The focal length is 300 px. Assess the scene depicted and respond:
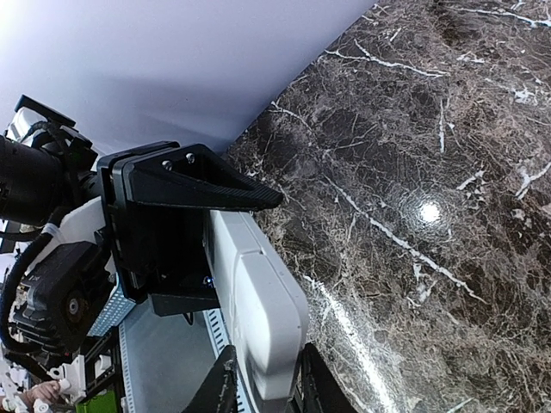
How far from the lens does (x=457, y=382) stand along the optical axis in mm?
213

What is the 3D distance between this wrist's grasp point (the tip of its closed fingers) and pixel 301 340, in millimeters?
23

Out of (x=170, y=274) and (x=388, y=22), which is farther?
(x=388, y=22)

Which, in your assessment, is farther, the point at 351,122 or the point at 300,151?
the point at 300,151

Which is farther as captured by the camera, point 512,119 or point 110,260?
point 512,119

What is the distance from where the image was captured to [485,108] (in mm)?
291

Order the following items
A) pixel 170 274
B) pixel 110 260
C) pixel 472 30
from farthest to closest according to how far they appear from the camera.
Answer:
pixel 472 30 > pixel 170 274 > pixel 110 260

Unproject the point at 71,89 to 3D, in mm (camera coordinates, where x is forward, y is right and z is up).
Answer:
(467, -390, 235)

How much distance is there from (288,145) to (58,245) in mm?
435

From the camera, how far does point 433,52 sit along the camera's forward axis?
1.215 ft

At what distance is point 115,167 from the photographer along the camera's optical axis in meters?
0.14

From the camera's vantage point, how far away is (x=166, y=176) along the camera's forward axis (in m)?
0.14

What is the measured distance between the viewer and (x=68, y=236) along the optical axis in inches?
5.22

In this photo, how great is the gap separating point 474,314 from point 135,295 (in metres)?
0.30

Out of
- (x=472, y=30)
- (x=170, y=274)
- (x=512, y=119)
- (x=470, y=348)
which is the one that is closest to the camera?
(x=170, y=274)

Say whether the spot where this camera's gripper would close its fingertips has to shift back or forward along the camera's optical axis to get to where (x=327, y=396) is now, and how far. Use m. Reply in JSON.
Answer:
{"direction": "back", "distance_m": 0.032}

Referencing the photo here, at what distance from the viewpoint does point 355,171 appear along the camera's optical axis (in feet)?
1.31

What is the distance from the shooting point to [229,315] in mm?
117

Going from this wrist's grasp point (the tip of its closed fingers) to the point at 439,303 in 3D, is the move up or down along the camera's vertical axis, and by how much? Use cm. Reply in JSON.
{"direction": "down", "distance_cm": 4.8}

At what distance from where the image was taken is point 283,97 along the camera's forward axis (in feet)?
1.92

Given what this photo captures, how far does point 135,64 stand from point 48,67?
0.18 meters

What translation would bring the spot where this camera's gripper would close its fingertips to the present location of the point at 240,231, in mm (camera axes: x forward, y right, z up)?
(31, -12, 41)

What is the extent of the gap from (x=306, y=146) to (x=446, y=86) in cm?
24.6

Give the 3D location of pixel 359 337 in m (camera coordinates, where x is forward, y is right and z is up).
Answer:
(0.305, 0.106, -0.150)

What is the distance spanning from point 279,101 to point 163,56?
256mm

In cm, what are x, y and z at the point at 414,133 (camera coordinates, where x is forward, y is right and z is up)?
(35.4, 19.7, 9.8)

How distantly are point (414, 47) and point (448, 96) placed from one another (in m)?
0.13
